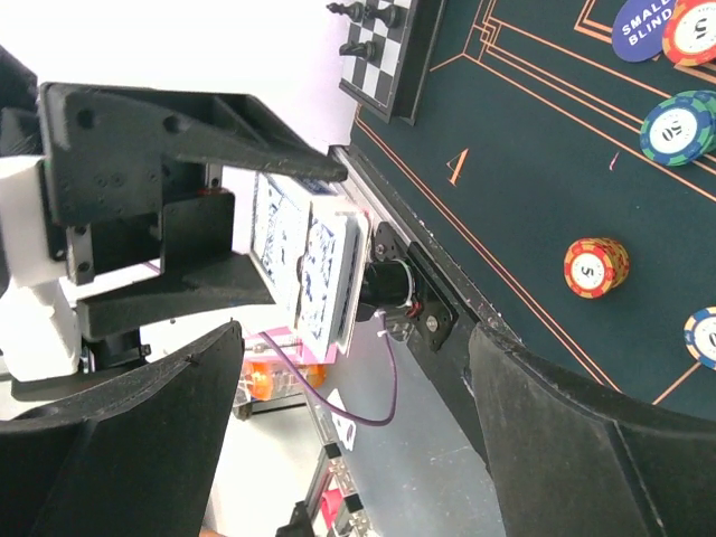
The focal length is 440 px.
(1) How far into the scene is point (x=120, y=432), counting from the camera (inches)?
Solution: 2.9 inches.
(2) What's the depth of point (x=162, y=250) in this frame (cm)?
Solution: 23.3 centimeters.
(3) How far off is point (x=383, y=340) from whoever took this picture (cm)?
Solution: 67.3 centimeters.
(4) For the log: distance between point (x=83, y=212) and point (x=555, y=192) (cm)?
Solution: 34.7 centimeters.
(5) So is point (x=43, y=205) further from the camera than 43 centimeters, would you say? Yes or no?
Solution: No.
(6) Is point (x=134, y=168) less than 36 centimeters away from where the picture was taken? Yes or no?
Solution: Yes.
